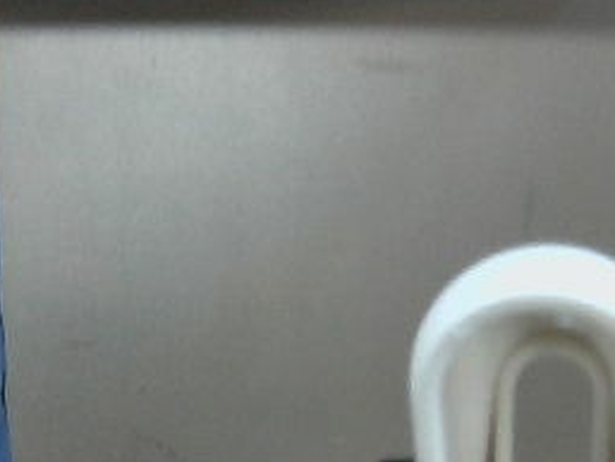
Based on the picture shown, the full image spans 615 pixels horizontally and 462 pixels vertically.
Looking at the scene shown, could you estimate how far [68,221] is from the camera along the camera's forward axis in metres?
0.316

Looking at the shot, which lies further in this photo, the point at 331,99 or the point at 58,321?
the point at 58,321

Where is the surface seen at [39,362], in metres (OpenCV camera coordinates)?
(-0.075, 0.038, 0.325)

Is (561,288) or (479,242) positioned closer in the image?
(561,288)

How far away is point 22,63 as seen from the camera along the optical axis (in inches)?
12.46

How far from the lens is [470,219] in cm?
28.6

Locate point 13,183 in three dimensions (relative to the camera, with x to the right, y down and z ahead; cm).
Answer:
(-8.1, -1.3, 32.1)

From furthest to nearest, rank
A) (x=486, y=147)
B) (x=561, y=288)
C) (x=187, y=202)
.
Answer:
(x=187, y=202)
(x=486, y=147)
(x=561, y=288)

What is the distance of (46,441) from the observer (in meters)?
0.327

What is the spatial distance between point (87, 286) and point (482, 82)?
0.404ft

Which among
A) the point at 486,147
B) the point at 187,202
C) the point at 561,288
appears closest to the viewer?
the point at 561,288

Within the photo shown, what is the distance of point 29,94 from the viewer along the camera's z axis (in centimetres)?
31.6

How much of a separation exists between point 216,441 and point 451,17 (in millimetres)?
132

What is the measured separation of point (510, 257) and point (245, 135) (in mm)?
178

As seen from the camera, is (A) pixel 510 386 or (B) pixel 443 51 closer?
(A) pixel 510 386

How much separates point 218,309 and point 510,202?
0.085 metres

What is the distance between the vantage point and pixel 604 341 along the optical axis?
12.7 cm

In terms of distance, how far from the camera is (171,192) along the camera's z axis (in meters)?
0.307

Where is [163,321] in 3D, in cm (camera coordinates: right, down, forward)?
(-3.9, 2.5, 31.2)

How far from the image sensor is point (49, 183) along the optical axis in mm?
317

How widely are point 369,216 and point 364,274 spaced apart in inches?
0.61

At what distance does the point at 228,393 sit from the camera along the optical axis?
0.310m

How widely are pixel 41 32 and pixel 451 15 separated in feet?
0.368
